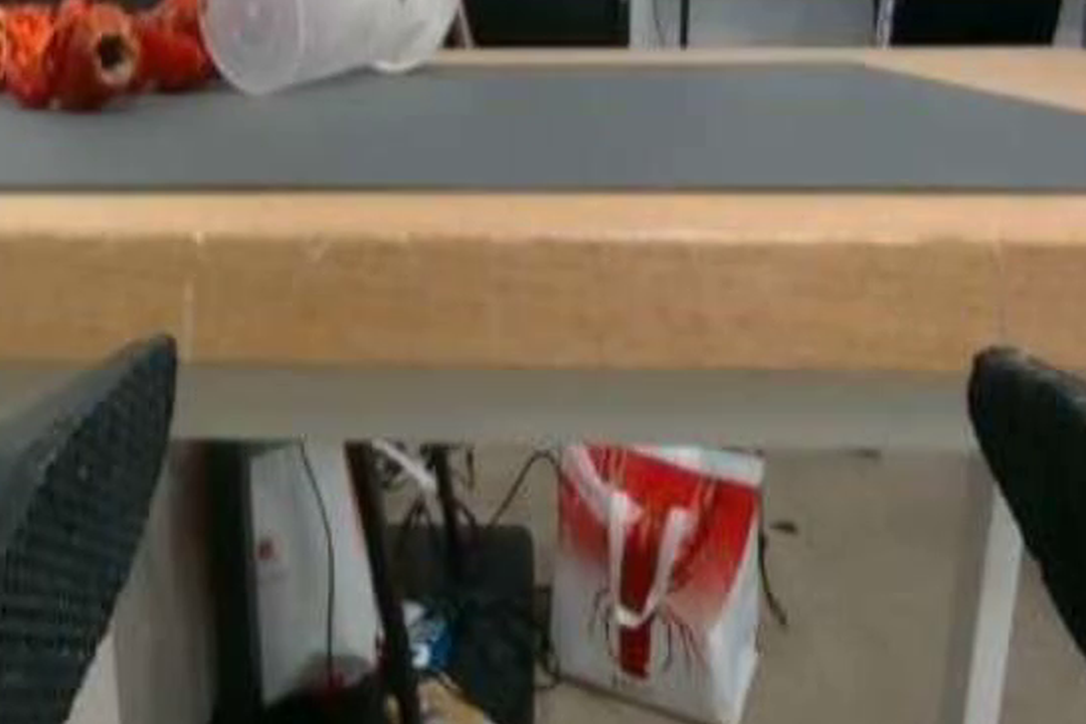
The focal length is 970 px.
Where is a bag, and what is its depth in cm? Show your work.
Pixel: (659, 524)
Edges: (553, 582), (757, 592)
Size in the image = √((757 − 553)² + (592 − 582)²) = 204 px
Actual size ≈ 29.0 cm
Depth = focal length × actual size / size in the image = 970 × 29.0 / 204 = 137.9 cm
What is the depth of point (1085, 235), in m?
0.169
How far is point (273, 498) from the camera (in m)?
1.138
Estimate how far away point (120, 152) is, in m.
0.264
